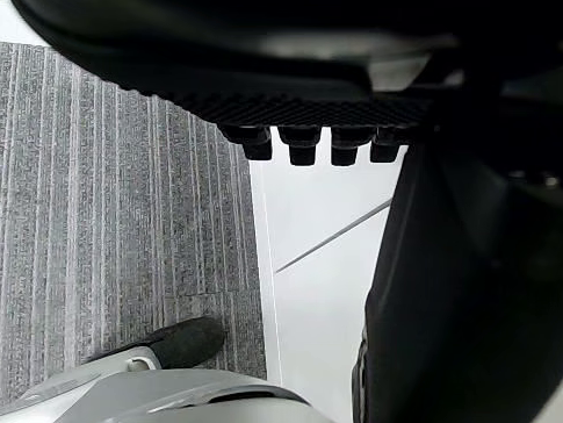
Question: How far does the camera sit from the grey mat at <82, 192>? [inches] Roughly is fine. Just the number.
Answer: 22

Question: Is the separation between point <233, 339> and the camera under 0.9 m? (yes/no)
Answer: Yes.

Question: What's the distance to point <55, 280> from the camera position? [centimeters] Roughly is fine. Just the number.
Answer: 53

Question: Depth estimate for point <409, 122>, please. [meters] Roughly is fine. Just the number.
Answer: 0.06

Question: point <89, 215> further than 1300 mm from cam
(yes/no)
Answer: No.

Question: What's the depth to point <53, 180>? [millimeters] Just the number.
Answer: 563

